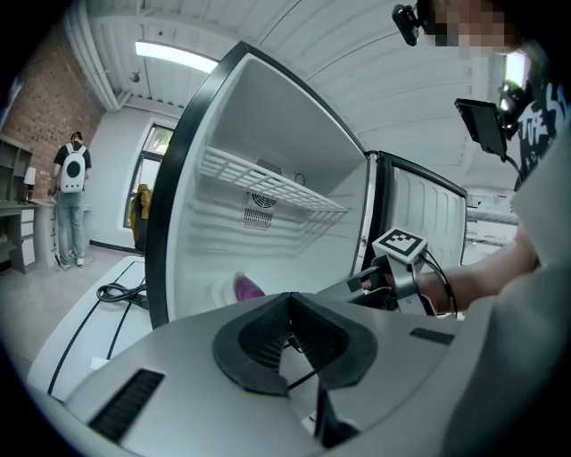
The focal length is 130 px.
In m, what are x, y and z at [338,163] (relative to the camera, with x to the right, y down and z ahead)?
(0.155, -0.193, 0.370)

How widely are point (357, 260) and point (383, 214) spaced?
13.6 centimetres

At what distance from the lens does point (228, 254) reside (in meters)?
0.348

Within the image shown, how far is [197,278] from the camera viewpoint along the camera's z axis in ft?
0.973

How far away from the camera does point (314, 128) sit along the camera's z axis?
255mm

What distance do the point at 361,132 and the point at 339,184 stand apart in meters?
2.519

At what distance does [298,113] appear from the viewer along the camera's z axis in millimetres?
222

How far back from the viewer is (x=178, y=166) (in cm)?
10.0

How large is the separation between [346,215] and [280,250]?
24.0 centimetres

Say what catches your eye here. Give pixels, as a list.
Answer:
- brick wall [40, 107]
- strip light [174, 55]

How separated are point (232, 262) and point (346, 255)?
0.319 m

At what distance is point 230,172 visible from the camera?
223 millimetres

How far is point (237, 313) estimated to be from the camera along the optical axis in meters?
0.072

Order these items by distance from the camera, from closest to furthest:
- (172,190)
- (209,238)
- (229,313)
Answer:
(229,313), (172,190), (209,238)

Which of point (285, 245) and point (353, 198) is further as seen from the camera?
point (285, 245)

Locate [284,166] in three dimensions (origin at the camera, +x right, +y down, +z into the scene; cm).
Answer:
(-0.9, -19.7, 41.0)

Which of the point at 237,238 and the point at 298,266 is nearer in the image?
the point at 237,238

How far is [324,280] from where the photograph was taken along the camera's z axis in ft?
1.286
